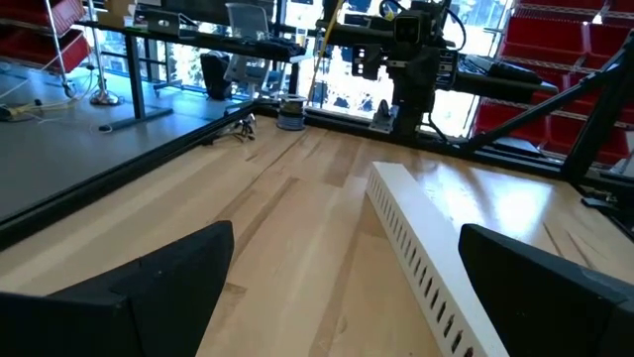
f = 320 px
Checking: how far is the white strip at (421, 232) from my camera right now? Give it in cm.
33.8 centimetres
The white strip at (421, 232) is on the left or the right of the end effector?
Right
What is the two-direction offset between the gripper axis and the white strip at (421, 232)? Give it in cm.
9.6 centimetres right; 11.0 centimetres down
